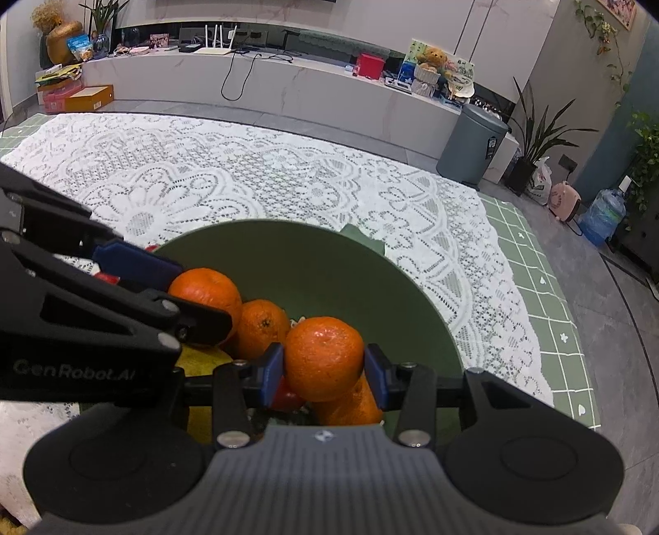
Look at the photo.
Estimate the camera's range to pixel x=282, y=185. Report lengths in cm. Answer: That's 37 centimetres.
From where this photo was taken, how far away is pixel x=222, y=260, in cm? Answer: Looks like 19 centimetres.
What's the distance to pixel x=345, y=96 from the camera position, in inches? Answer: Roughly 55 inches.
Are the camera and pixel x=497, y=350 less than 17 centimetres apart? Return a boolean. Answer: False
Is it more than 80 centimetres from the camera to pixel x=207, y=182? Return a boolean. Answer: False
